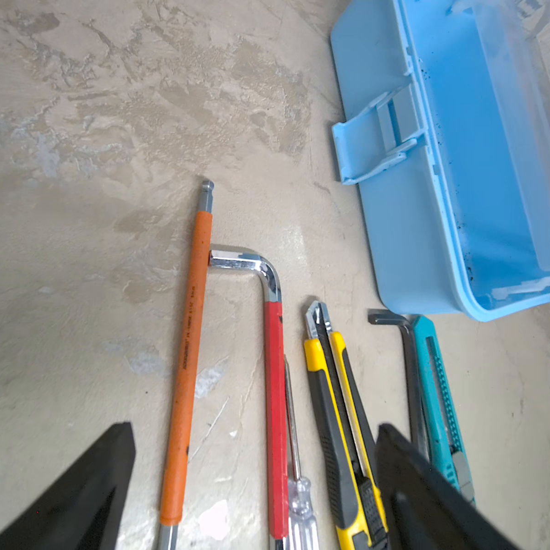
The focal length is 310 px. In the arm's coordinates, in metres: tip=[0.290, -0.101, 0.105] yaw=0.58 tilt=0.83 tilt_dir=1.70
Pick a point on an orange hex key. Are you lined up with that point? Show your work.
Orange hex key: pixel (188, 352)
Going straight down, the gripper lands at: (182, 406)
Error right in the image: about 0.002 m
Error up in the image: about 0.026 m
Image right, in the arm's axes = (cos(yaw), sin(yaw)) = (cos(0.58), sin(0.58)) = (0.836, 0.548)
Image up, in the arm's axes = (-sin(yaw), cos(yaw)) = (-0.548, 0.836)
Move = error right * image right + error up * image up = 0.002 * (0.836, 0.548) + 0.026 * (-0.548, 0.836) = (-0.013, 0.023) m
Goal = tip + move = (0.290, -0.101) + (-0.013, 0.023) = (0.277, -0.078) m
Distance to move = sqrt((-0.013)^2 + 0.023^2) = 0.026 m
Lined up (within 0.02 m)? 0.026 >= 0.02, so no
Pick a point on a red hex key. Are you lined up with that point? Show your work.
Red hex key: pixel (274, 381)
Going straight down, the gripper lands at: (182, 406)
Error right in the image: about 0.058 m
Error up in the image: about 0.010 m
Image right, in the arm's axes = (cos(yaw), sin(yaw)) = (cos(0.58), sin(0.58)) = (0.836, 0.548)
Image up, in the arm's axes = (-sin(yaw), cos(yaw)) = (-0.548, 0.836)
Move = error right * image right + error up * image up = 0.058 * (0.836, 0.548) + 0.010 * (-0.548, 0.836) = (0.043, 0.040) m
Goal = tip + move = (0.290, -0.101) + (0.043, 0.040) = (0.333, -0.061) m
Distance to move = sqrt(0.043^2 + 0.040^2) = 0.059 m
Lined up (within 0.02 m)? 0.059 >= 0.02, so no
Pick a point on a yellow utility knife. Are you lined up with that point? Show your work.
Yellow utility knife: pixel (334, 404)
Going straight down, the gripper lands at: (182, 406)
Error right in the image: about 0.099 m
Error up in the image: about -0.005 m
Image right, in the arm's axes = (cos(yaw), sin(yaw)) = (cos(0.58), sin(0.58)) = (0.836, 0.548)
Image up, in the arm's axes = (-sin(yaw), cos(yaw)) = (-0.548, 0.836)
Move = error right * image right + error up * image up = 0.099 * (0.836, 0.548) + (-0.005) * (-0.548, 0.836) = (0.086, 0.050) m
Goal = tip + move = (0.290, -0.101) + (0.086, 0.050) = (0.376, -0.051) m
Distance to move = sqrt(0.086^2 + 0.050^2) = 0.099 m
Lined up (within 0.02 m)? 0.099 >= 0.02, so no
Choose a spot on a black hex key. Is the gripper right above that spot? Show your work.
Black hex key: pixel (410, 371)
Going straight down, the gripper lands at: (182, 406)
Error right in the image: about 0.188 m
Error up in the image: about 0.012 m
Image right, in the arm's axes = (cos(yaw), sin(yaw)) = (cos(0.58), sin(0.58)) = (0.836, 0.548)
Image up, in the arm's axes = (-sin(yaw), cos(yaw)) = (-0.548, 0.836)
Move = error right * image right + error up * image up = 0.188 * (0.836, 0.548) + 0.012 * (-0.548, 0.836) = (0.151, 0.113) m
Goal = tip + move = (0.290, -0.101) + (0.151, 0.113) = (0.441, 0.012) m
Distance to move = sqrt(0.151^2 + 0.113^2) = 0.189 m
Lined up (within 0.02 m)? 0.189 >= 0.02, so no
